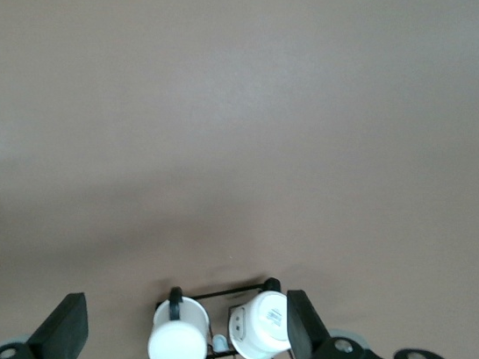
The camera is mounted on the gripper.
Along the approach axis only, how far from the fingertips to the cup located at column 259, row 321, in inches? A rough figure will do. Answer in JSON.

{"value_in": 12}

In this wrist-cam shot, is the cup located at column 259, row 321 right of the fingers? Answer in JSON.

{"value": true}

